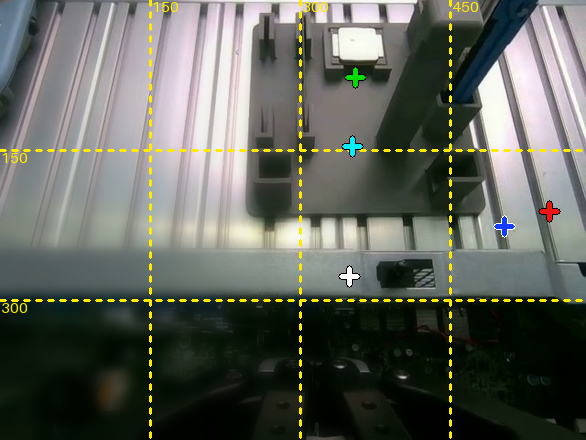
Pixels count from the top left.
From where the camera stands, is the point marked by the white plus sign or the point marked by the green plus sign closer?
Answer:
The point marked by the white plus sign.
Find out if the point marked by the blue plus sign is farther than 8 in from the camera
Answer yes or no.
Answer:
Yes.
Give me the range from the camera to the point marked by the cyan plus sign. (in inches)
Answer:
13.1 in.
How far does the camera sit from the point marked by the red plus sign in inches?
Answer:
12.5 in.
